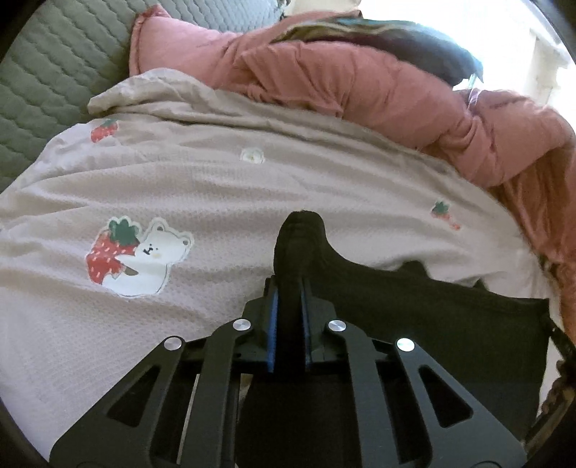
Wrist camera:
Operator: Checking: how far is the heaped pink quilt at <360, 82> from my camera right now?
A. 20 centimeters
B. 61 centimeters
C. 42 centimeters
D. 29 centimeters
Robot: D
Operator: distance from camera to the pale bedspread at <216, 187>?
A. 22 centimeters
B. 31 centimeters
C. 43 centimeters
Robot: A
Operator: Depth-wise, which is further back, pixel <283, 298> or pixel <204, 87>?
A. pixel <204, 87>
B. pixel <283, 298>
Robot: A
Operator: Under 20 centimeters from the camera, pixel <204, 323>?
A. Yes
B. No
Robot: A
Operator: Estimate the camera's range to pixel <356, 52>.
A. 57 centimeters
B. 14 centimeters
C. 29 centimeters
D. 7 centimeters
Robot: C
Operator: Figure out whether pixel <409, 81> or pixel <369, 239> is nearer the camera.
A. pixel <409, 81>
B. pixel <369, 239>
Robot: B
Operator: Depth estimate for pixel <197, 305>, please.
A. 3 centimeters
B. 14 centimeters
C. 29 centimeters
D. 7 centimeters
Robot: B
